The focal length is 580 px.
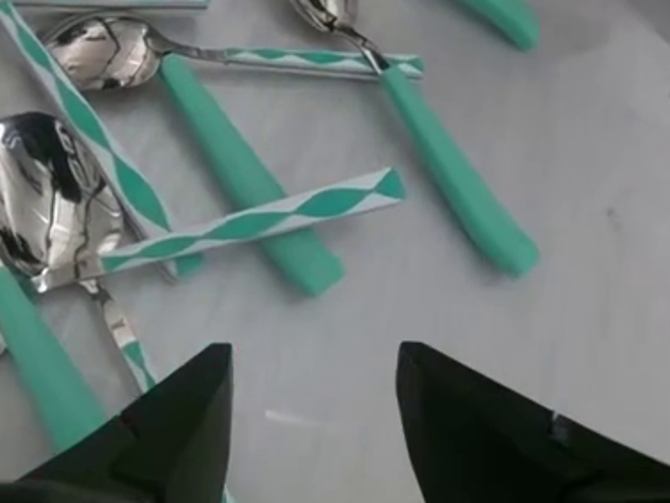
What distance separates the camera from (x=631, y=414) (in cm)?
27.2

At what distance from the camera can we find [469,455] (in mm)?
79

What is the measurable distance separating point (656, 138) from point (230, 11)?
0.825 feet

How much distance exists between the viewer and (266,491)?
189 millimetres

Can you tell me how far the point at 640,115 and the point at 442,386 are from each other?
32.5 cm

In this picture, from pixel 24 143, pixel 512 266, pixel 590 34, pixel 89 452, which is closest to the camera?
pixel 89 452

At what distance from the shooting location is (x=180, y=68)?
0.219 m

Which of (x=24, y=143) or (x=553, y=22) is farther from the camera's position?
(x=553, y=22)

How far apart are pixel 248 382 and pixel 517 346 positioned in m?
0.122

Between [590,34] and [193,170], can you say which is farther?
[590,34]

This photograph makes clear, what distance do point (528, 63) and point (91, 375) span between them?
27.5 cm

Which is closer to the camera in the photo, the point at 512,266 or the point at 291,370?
the point at 291,370

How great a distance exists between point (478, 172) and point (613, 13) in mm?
178

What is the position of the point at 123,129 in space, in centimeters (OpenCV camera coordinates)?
(-8.0, -4.6, 21.1)

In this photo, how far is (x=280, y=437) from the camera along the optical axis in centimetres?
19.7

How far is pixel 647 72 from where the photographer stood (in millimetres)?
373

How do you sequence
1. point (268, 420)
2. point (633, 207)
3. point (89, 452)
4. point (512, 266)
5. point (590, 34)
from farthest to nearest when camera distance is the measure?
point (590, 34)
point (633, 207)
point (512, 266)
point (268, 420)
point (89, 452)

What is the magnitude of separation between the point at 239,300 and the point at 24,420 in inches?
3.21

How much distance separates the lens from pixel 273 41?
25.8cm

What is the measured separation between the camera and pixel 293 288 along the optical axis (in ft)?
0.719

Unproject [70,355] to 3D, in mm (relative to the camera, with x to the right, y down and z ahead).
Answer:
(-85, 34, 176)

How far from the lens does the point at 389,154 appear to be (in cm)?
26.4

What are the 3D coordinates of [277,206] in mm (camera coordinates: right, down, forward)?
(-22, -16, 210)
